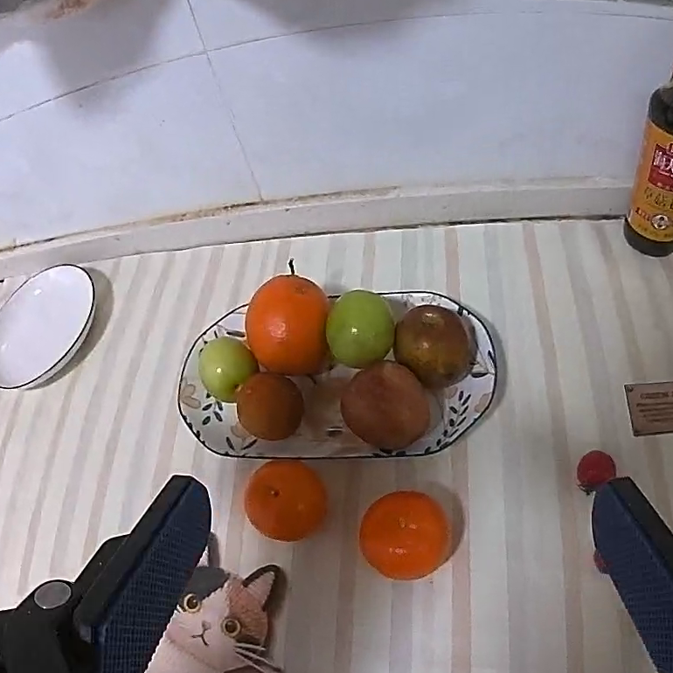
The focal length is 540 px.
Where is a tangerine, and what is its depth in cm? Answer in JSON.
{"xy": [405, 533], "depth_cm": 34.6}
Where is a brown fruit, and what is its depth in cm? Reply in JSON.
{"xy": [385, 406], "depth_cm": 38.2}
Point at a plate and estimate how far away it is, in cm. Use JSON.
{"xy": [41, 323], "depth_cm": 55.4}
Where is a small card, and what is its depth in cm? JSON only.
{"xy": [662, 406], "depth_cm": 42.3}
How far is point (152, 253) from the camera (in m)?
0.604
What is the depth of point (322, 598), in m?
0.369
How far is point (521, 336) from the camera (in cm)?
48.1
